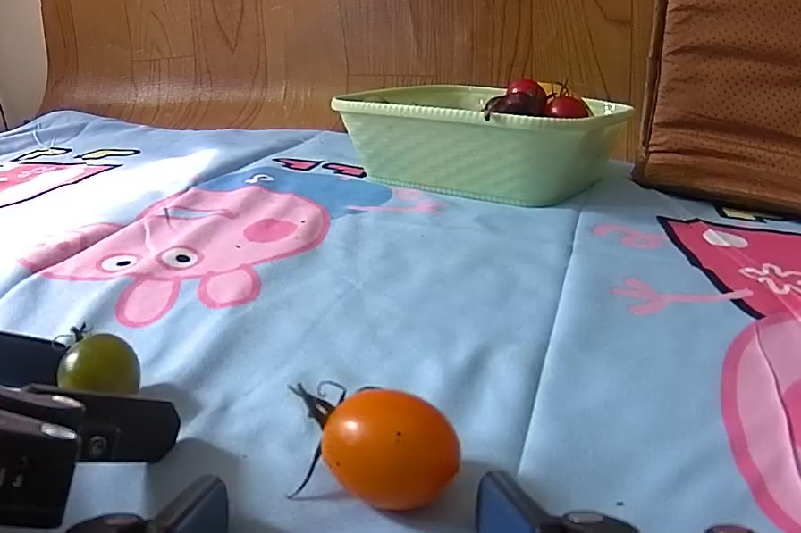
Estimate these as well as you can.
<question>If the gripper drifted off the green tomato located at column 98, row 361 and ended up over the orange tomato located at column 392, row 450, which way did it drift, left or right?
(A) left
(B) right</question>
<answer>(B) right</answer>
<question>A scan reads the image's pixels row by row starting from the top. Which does it reach first, the green tomato located at column 98, row 361 or the orange tomato located at column 392, row 450?
(A) the green tomato
(B) the orange tomato</question>
<answer>(A) the green tomato</answer>
<question>Measuring horizontal pixel position from the image's left edge, is the orange tomato located at column 392, row 450 nearer to that edge than the green tomato located at column 98, row 361?
(A) no
(B) yes</question>
<answer>(A) no</answer>
